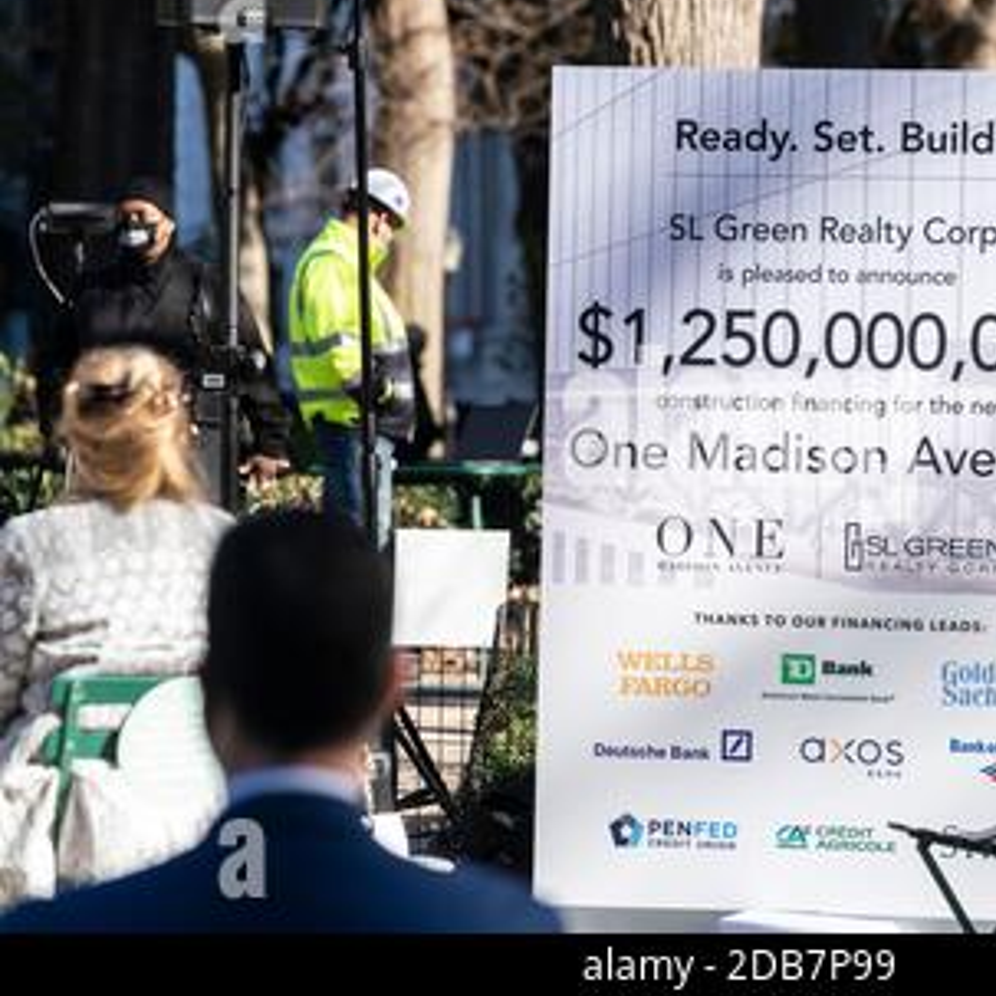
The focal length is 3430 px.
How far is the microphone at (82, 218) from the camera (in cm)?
1335.2
